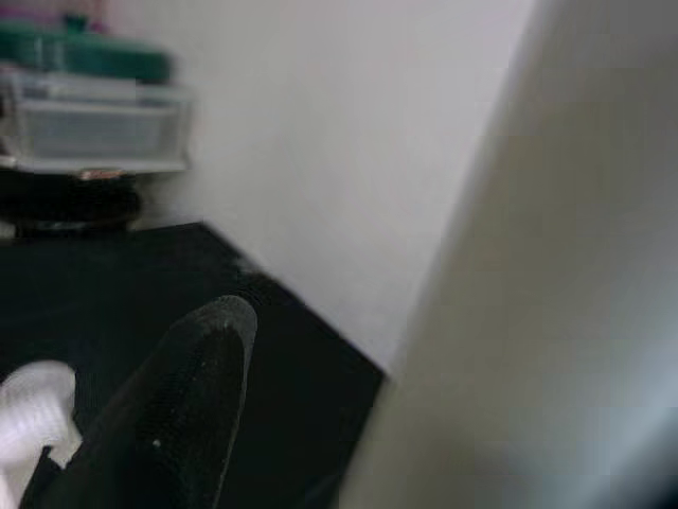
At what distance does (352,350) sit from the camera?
57.7 centimetres

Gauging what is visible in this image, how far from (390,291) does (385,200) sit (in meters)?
0.12

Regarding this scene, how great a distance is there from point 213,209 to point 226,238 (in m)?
0.06

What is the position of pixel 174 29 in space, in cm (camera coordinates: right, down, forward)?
(-30.9, -41.0, 77.6)

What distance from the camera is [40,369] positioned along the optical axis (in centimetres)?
41.7

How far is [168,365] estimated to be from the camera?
6.8 cm

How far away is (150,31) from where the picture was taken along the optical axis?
810 mm

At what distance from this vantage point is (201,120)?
0.77m

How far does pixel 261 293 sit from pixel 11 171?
15.71 inches

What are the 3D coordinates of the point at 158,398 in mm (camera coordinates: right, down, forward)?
(-27, 21, 62)

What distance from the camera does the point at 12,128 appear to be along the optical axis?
0.62 m

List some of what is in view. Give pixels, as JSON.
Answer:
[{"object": "pale leg", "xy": [550, 318]}]

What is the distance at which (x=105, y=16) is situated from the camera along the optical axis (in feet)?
2.89

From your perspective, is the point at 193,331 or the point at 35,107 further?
the point at 35,107

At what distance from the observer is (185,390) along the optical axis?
66 millimetres

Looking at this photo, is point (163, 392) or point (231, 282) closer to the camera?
point (163, 392)

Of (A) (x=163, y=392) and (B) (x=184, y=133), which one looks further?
(B) (x=184, y=133)

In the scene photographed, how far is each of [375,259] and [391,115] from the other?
0.18 m
